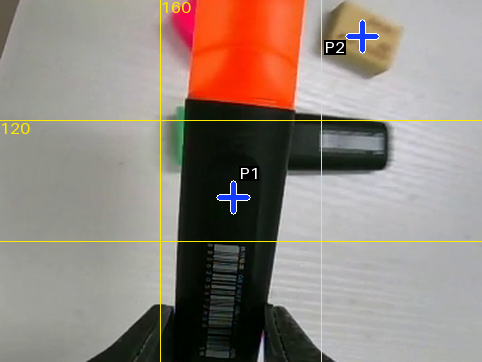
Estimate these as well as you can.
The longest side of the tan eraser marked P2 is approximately 3.5 centimeters.
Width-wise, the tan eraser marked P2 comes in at 2.5 centimeters.
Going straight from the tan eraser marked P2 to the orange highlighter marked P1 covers 15.8 centimeters.
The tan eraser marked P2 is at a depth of 24.6 centimeters.
